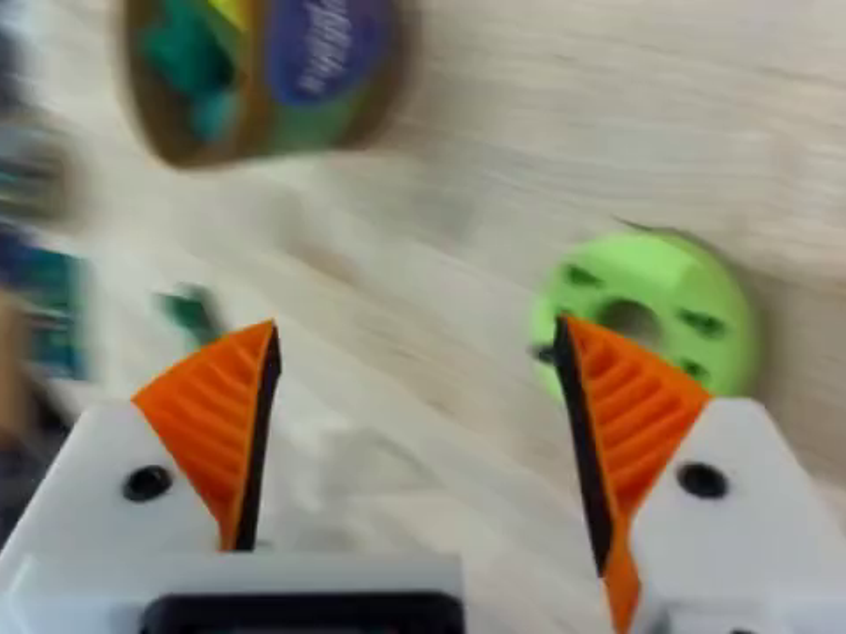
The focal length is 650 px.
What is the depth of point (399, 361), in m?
0.387
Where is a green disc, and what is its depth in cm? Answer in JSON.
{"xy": [642, 282], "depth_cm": 25.3}
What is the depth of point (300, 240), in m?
0.436
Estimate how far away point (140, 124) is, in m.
0.363
